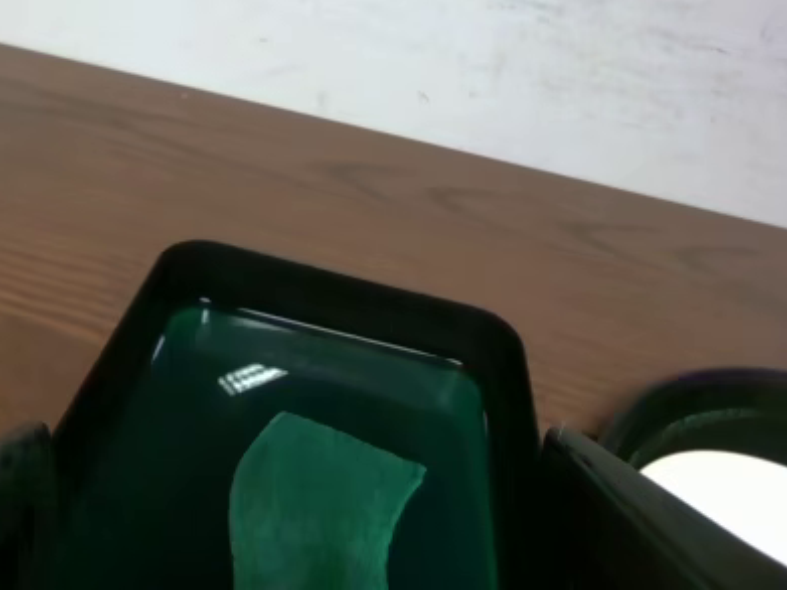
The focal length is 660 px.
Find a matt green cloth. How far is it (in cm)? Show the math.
Pixel: (323, 500)
Opposite edges: (231, 490), (390, 543)
Size in the image = sqrt((390 - 231)**2 + (543 - 490)**2) = 168 px
Physical size ~ 6.1 cm
Depth = focal length * physical size / size in the image = 660 * 6.1 / 168 = 24.0 cm
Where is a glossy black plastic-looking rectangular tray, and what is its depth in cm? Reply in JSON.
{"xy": [333, 290], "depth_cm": 35.0}
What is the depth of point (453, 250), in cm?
46.8
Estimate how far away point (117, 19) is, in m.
0.577
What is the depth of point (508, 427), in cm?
31.3
